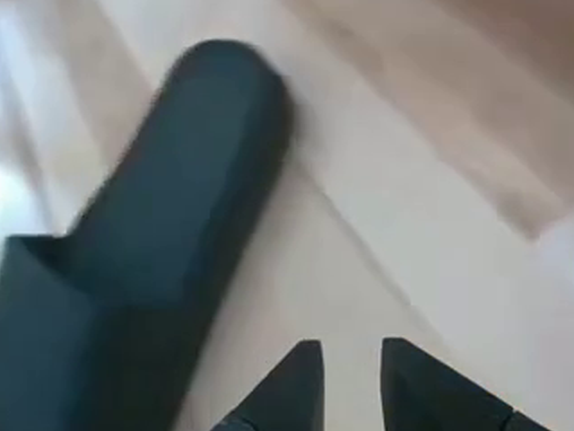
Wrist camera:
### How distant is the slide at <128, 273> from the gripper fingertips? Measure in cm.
16.4 cm

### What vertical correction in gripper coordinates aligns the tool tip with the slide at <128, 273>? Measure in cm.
down: 3.8 cm

